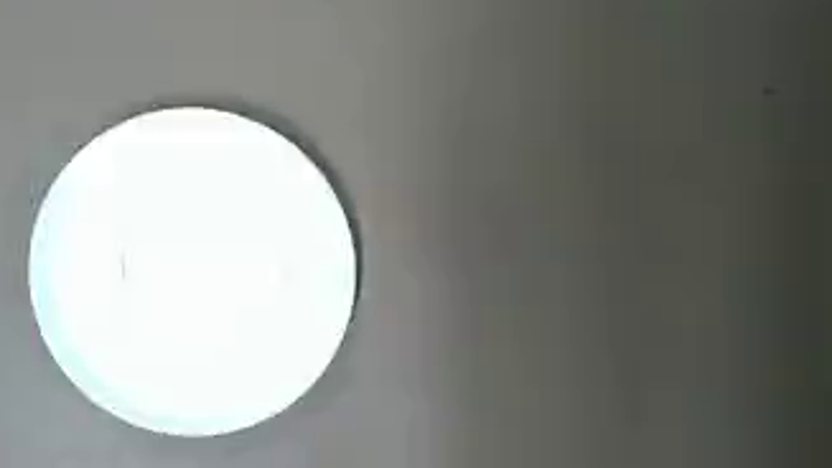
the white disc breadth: 18.8 centimetres
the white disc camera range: 57.0 centimetres
